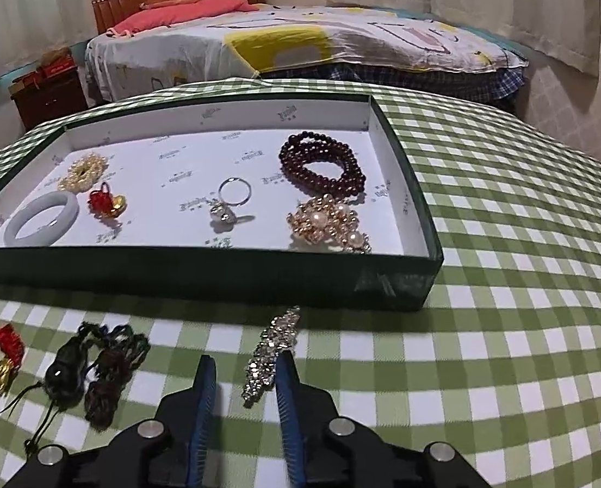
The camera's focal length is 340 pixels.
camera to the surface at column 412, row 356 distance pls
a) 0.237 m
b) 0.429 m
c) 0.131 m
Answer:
c
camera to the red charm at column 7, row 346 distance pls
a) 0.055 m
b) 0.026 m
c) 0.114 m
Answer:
c
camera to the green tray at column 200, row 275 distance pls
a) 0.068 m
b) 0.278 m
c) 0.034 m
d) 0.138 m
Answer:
d
